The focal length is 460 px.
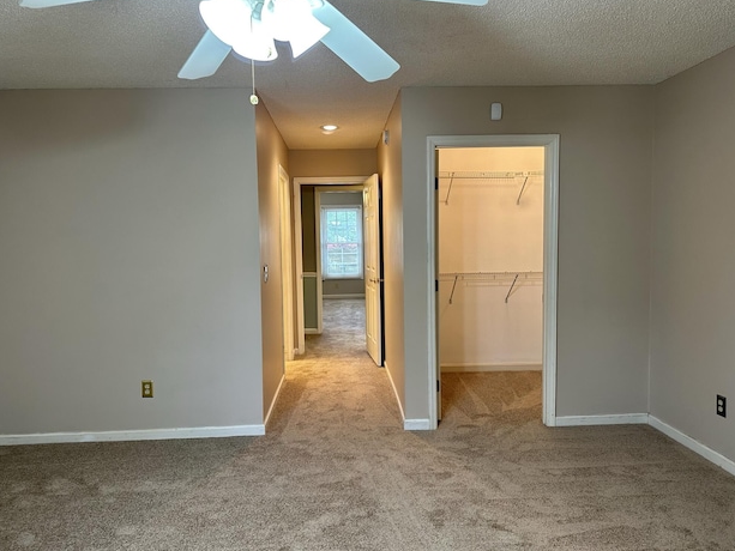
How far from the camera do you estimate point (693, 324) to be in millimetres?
2707

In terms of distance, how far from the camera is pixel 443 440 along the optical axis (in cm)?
291

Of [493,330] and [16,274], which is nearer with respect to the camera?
[16,274]

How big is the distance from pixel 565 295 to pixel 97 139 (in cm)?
321

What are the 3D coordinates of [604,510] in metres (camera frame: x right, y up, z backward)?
(1.10, -1.09, -2.12)

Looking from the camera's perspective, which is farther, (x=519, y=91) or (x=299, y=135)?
(x=299, y=135)

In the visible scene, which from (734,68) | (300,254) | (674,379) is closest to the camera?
(734,68)

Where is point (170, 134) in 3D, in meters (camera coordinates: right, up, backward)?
(-1.27, 0.91, -2.93)

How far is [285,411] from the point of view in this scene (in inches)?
136

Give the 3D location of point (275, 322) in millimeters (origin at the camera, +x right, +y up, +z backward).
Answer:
(-745, -381, -3684)

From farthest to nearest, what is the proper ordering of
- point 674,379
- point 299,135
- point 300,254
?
1. point 300,254
2. point 299,135
3. point 674,379

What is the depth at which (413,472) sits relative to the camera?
8.23 feet

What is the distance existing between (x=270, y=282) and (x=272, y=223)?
484 mm

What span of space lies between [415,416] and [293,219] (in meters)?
2.86

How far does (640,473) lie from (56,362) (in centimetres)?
356

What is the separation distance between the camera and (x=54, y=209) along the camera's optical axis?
114 inches

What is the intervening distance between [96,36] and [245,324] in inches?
69.5

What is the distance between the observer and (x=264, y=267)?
10.5ft

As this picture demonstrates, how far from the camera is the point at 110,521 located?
83.2 inches

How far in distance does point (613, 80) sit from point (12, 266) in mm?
4002

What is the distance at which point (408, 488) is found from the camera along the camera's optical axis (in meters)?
2.35

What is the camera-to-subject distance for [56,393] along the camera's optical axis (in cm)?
298

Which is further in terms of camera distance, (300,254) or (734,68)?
(300,254)
